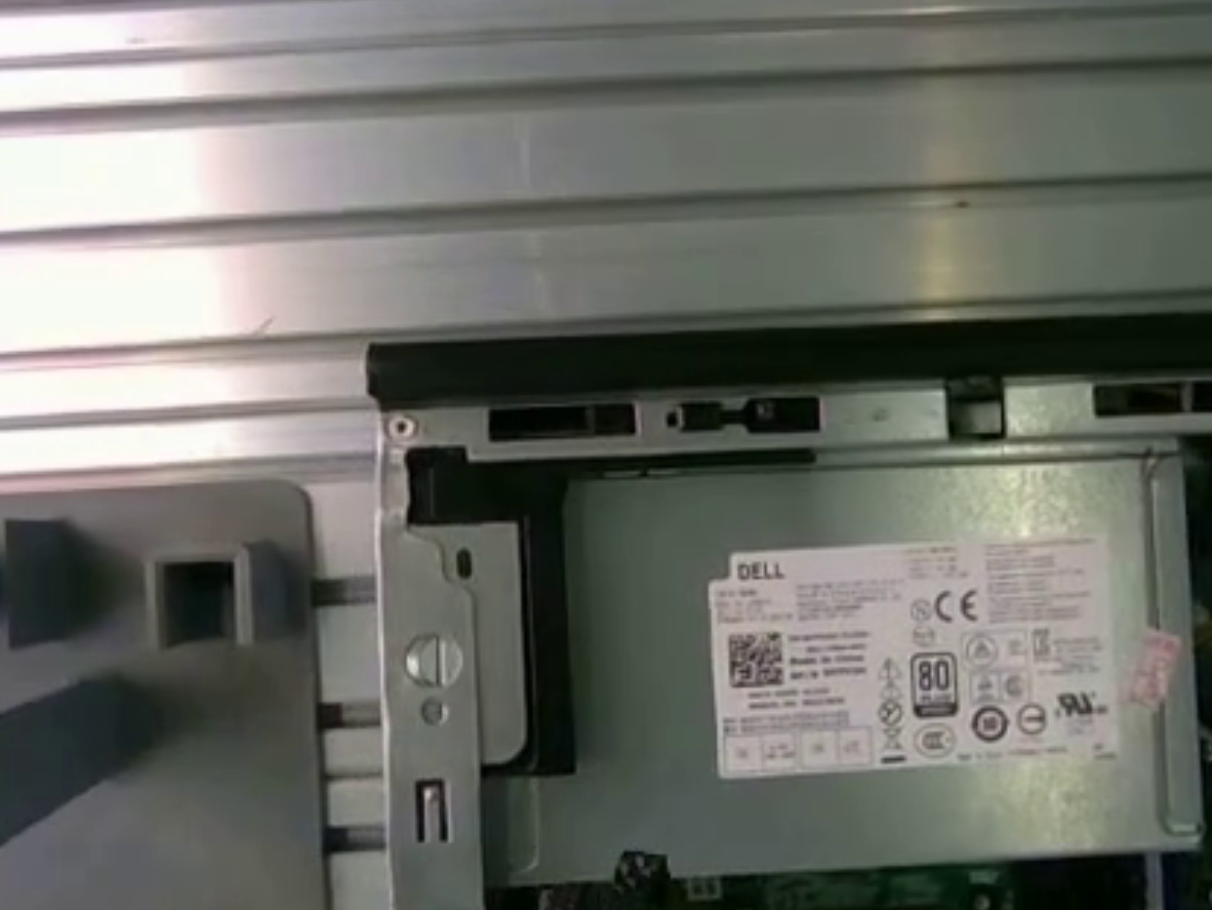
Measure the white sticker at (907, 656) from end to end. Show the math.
Actual size ≈ 7.7 cm
Edge pixels: (712, 668), (1113, 644)
Apparent size = √((1113 − 712)² + (668 − 644)²) = 402 px
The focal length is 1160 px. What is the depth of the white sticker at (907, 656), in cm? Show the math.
Distance = focal length × actual size ÷ apparent size = 1160 × 7.7 ÷ 402 = 22.2 cm
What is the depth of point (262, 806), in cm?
36.6
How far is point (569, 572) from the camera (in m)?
0.22
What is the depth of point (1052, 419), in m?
0.21
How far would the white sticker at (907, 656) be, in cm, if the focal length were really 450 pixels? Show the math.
Distance = focal length × actual size ÷ apparent size = 450 × 7.7 ÷ 402 = 8.6 cm
